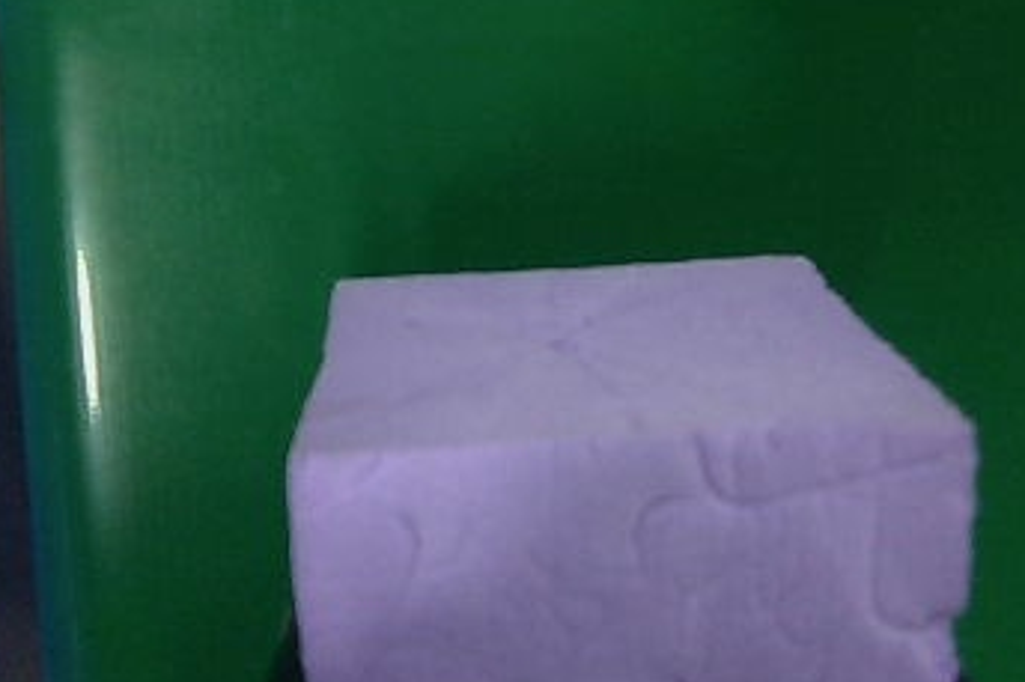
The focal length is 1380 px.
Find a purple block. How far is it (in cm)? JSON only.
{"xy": [633, 522], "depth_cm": 11.4}
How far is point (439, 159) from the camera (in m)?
0.21
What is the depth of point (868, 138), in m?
0.21
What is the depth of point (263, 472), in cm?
20.8
